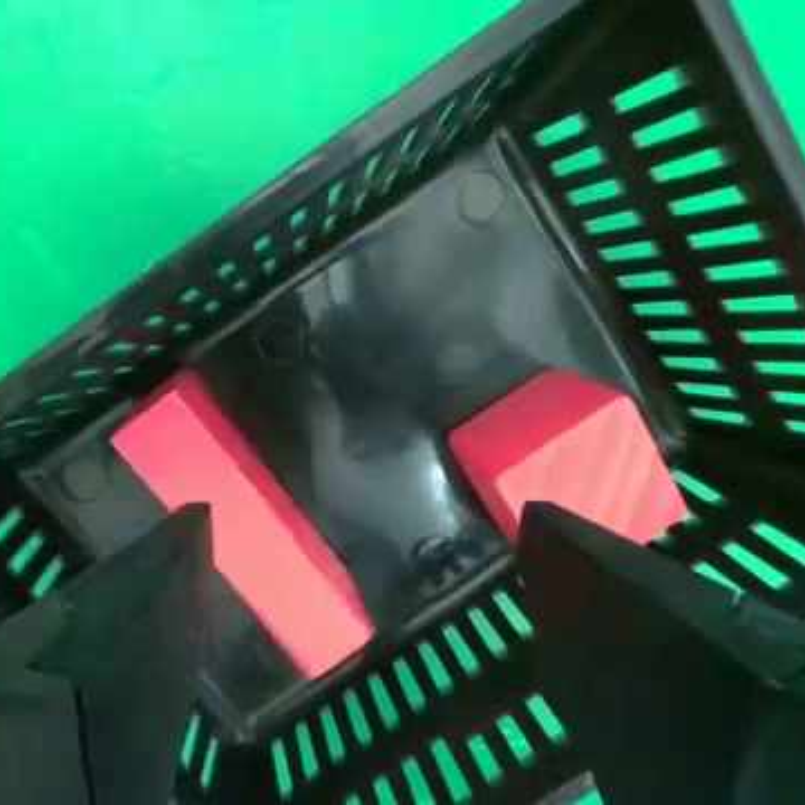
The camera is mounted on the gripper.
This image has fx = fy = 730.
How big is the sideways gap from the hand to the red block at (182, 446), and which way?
3.1 cm left.

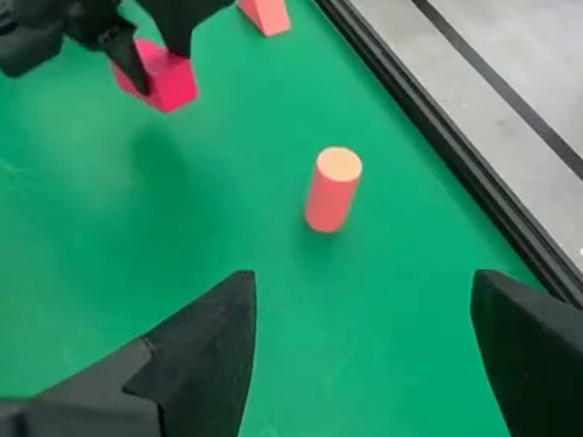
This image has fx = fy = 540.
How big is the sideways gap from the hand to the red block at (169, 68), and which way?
10.5 cm left.

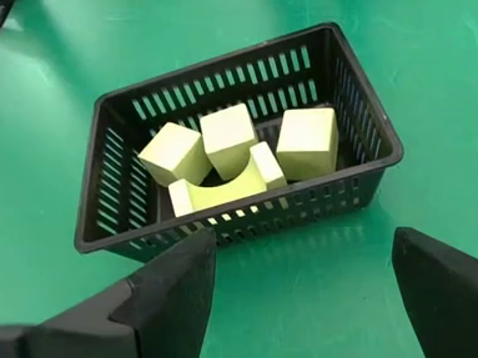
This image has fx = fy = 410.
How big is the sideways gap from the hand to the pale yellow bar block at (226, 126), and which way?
3.4 cm left.

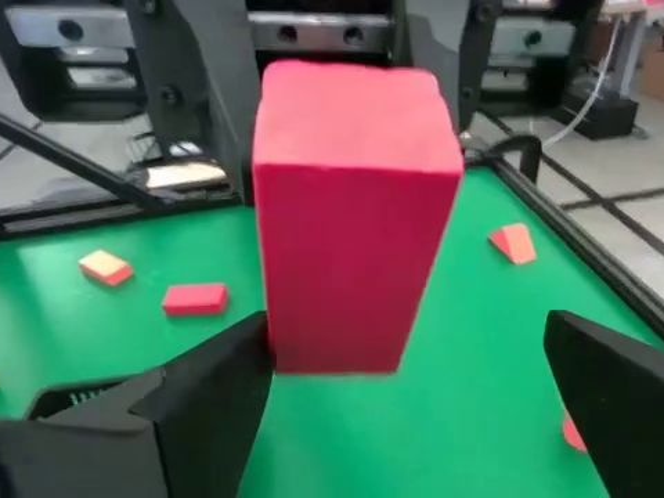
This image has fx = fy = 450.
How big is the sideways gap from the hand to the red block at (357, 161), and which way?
1.2 cm left.

